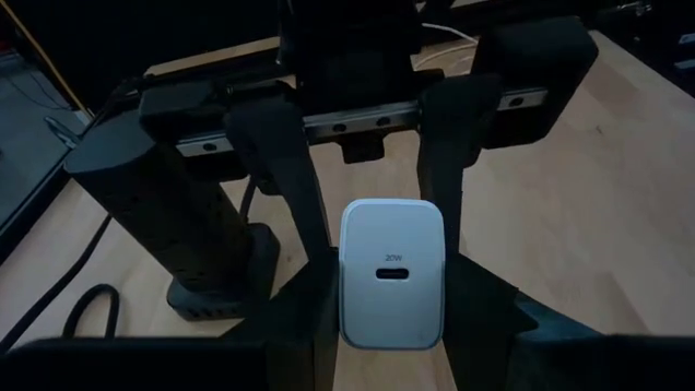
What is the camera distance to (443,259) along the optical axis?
0.298 ft

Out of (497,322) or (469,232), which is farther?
(469,232)

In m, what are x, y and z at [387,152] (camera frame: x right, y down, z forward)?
(0.043, -0.047, 0.384)

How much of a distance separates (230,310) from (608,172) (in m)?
0.335

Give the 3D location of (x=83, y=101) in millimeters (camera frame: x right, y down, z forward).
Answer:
(-968, -347, 1295)

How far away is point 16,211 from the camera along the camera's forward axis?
430 mm

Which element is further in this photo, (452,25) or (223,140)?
(452,25)

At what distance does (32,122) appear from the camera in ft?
9.526

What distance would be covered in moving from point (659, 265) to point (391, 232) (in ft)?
0.819

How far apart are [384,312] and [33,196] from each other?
541mm

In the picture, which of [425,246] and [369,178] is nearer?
[425,246]

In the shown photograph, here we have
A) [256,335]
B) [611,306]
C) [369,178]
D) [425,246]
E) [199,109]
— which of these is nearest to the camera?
[256,335]

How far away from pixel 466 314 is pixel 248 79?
1.879 ft

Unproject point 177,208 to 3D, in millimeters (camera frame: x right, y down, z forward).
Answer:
(-100, 7, 209)

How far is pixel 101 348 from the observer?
35 mm

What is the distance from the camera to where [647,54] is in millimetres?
414

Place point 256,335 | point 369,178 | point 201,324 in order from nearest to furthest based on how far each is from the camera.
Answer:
point 256,335 < point 201,324 < point 369,178

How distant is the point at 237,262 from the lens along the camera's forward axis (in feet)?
0.862

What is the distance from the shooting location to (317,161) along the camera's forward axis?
0.398 m

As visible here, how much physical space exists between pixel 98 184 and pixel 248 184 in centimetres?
19.5

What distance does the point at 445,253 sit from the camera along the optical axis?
92mm

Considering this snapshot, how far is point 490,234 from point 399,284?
0.218m

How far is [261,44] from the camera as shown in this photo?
68.9 cm
